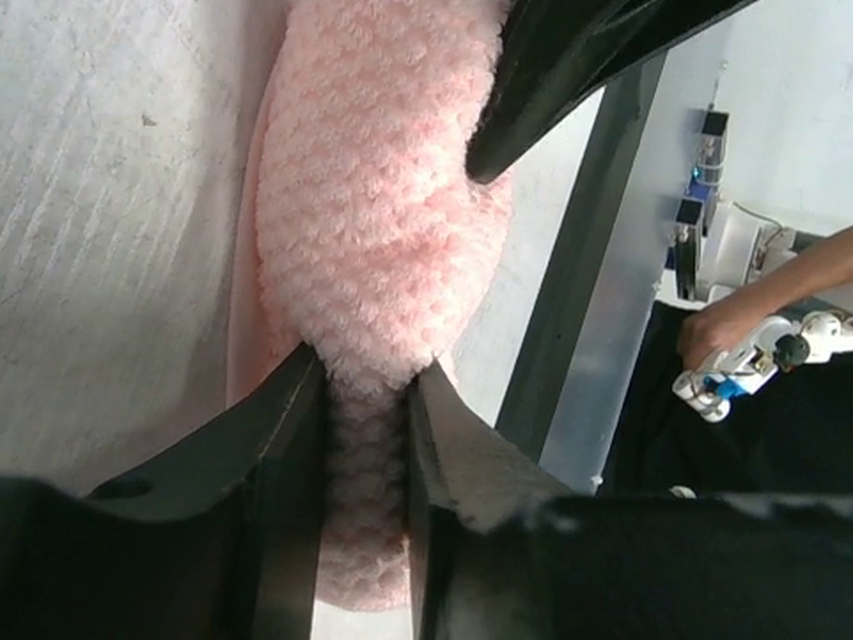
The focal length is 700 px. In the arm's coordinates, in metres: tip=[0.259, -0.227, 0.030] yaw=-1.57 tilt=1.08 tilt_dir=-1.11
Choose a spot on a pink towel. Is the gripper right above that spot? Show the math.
Pink towel: pixel (369, 240)
Spot straight below the gripper: (281, 329)
Offset right in the image ≈ -0.011 m (measured in the arm's xy plane; from this camera angle, the point appears right of the landing spot)
Offset up in the image ≈ 0.035 m
Image right, in the arm's axes = (cos(yaw), sin(yaw)) = (cos(-1.57), sin(-1.57)) = (0.001, -1.000)
Image up, in the arm's axes = (-sin(yaw), cos(yaw)) = (1.000, 0.001)
Move = offset right * image right + offset up * image up = -0.011 * (0.001, -1.000) + 0.035 * (1.000, 0.001) = (0.035, 0.011) m
New position = tip + move = (0.259, -0.227) + (0.035, 0.011) = (0.294, -0.216) m
Distance to move = sqrt(0.035^2 + 0.011^2) = 0.037 m
Lined up (within 0.02 m)? 0.037 >= 0.02, so no
